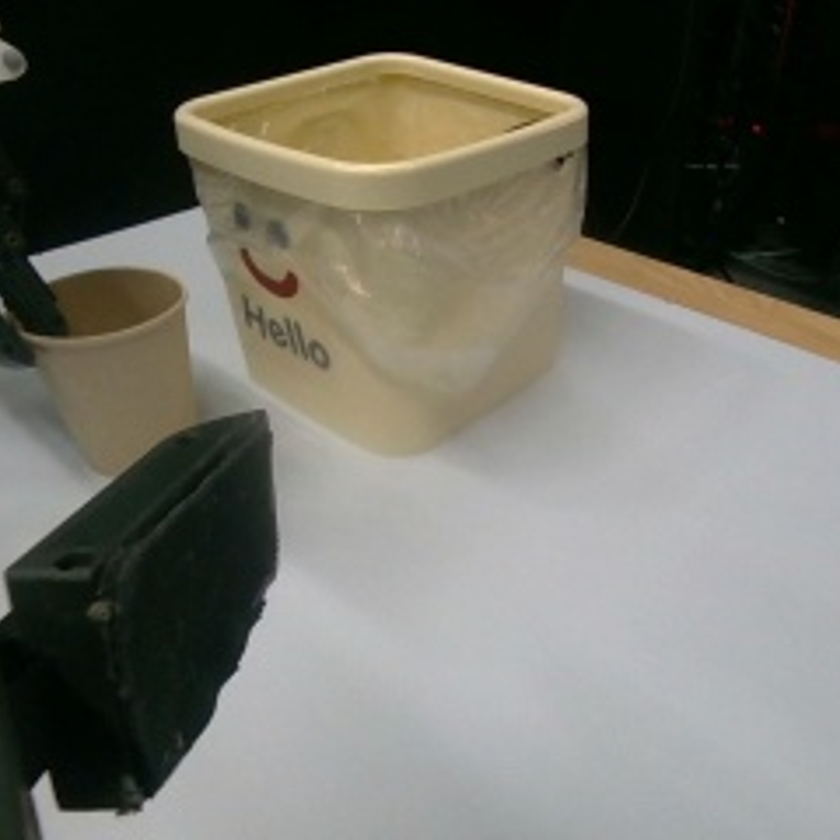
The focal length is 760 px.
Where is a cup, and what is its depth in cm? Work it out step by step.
Pixel: (113, 369)
Edges: (54, 392), (182, 328)
Size in pixels = √((182 − 54)² + (392 − 328)²) = 143 px
True size ≈ 6.1 cm
Distance from the camera = focal length × true size ÷ size in pixels = 760 × 6.1 ÷ 143 = 32.4 cm
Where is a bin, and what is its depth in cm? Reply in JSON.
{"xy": [407, 302], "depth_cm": 32.8}
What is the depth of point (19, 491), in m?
0.357
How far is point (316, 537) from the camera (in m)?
0.335
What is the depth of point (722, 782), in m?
0.244
